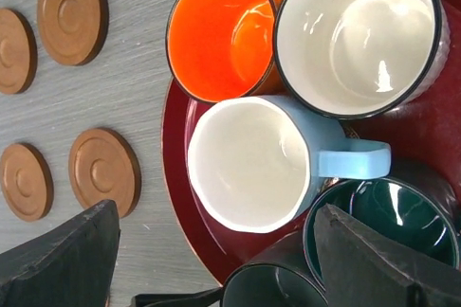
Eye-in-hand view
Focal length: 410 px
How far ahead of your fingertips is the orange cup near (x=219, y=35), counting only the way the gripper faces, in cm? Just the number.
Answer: 20.9
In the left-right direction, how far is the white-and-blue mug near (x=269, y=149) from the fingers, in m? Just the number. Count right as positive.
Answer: 0.033
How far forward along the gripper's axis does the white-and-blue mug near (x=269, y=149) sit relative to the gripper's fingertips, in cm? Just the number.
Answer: 9.7
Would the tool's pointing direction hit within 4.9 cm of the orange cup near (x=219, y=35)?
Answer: no
